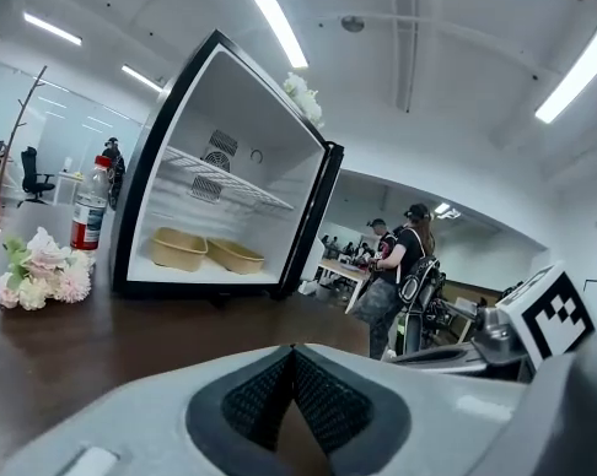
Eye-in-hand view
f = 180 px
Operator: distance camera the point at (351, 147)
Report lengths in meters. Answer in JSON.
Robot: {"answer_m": 2.63}
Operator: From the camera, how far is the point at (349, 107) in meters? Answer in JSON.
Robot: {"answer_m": 2.66}
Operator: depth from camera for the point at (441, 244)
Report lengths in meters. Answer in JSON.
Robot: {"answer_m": 3.97}
